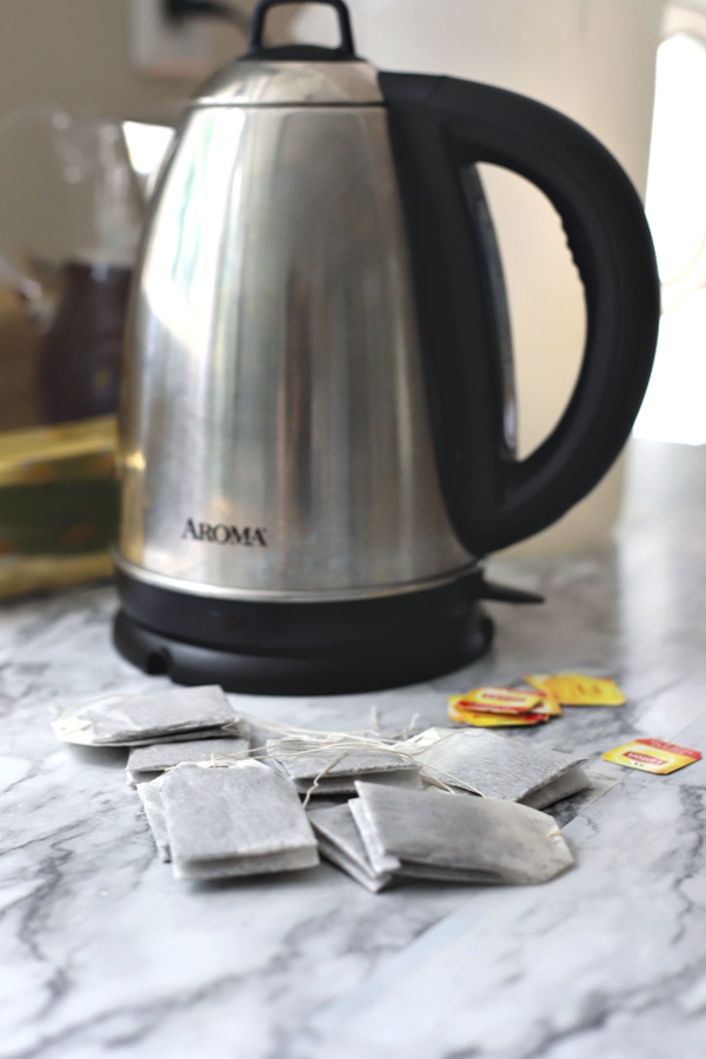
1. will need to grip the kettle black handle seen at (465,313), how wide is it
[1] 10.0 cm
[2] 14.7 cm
[1] 10.0 cm
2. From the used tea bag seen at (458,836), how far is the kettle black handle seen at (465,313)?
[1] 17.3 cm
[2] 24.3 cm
[2] 24.3 cm
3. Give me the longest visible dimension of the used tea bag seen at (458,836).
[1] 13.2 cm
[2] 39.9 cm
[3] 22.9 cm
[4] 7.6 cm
[4] 7.6 cm
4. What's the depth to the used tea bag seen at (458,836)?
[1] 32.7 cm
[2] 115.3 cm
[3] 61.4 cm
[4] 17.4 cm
[3] 61.4 cm
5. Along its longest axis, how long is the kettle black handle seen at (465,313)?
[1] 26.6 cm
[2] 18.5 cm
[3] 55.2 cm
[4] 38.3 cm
[2] 18.5 cm
